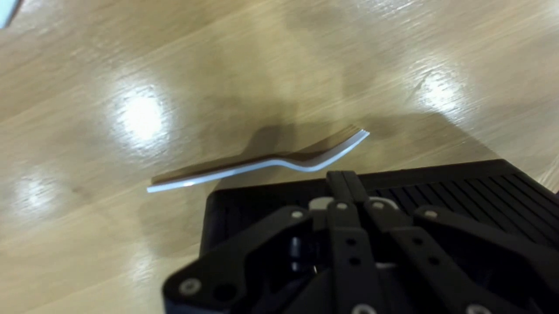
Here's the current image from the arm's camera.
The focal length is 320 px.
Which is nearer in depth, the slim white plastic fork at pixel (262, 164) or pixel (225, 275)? pixel (225, 275)
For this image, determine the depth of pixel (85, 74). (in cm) 18.7
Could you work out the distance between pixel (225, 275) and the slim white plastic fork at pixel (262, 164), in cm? 14.1
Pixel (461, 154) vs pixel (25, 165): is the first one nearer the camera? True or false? false
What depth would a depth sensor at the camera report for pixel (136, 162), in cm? 22.2
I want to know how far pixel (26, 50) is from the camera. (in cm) 17.7
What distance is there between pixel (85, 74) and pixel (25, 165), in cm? 8.1
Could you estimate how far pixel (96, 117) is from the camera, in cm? 20.2
